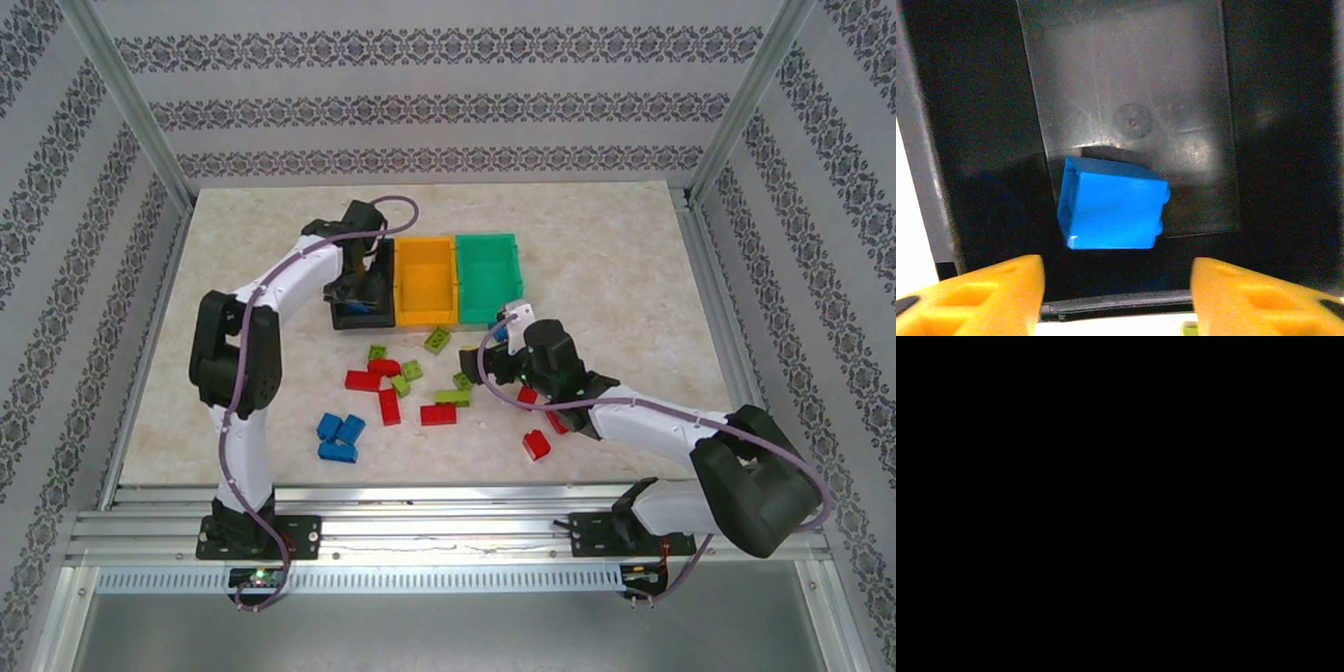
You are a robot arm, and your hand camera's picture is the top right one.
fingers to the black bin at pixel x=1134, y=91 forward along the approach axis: 2.9 inches
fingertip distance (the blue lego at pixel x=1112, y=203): 1.0 inches
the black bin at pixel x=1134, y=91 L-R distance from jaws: Right 0.3 inches
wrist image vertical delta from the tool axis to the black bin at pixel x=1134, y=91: Up 1.8 inches
